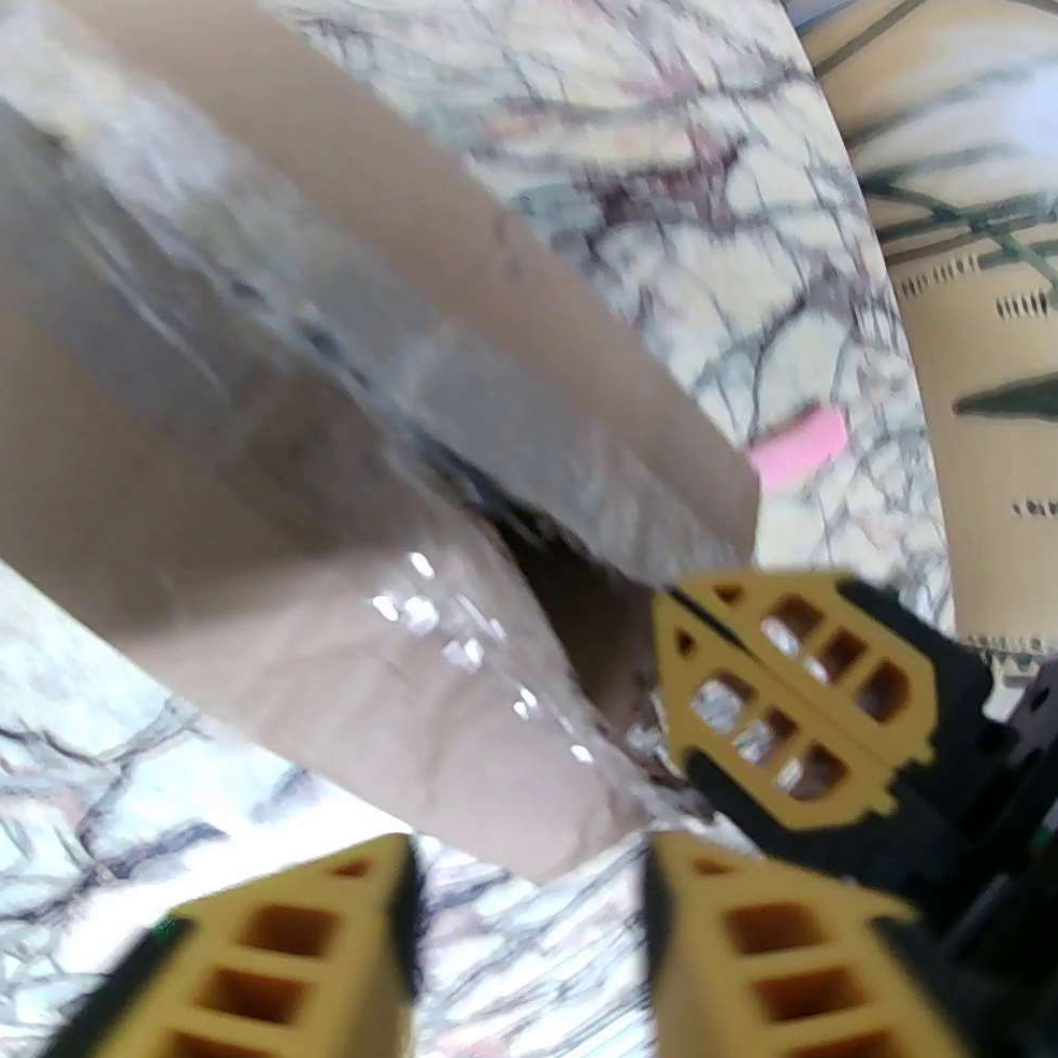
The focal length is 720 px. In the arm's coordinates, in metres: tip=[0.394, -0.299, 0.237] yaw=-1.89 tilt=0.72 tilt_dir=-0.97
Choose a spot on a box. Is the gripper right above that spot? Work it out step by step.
Box: at (236, 356)
Where the gripper would land: (373, 750)
Error right in the image: about -0.031 m
Error up in the image: about 0.074 m
Image right, in the arm's axes = (cos(yaw), sin(yaw)) = (cos(-1.89), sin(-1.89)) = (-0.314, -0.949)
Image up, in the arm's axes = (-sin(yaw), cos(yaw)) = (0.949, -0.314)
Move = error right * image right + error up * image up = -0.031 * (-0.314, -0.949) + 0.074 * (0.949, -0.314) = (0.080, 0.006) m
Goal = tip + move = (0.394, -0.299) + (0.080, 0.006) = (0.474, -0.293) m
Length of the move = sqrt(0.080^2 + 0.006^2) = 0.080 m
Lined up (within 0.02 m)? 0.080 >= 0.02, so no
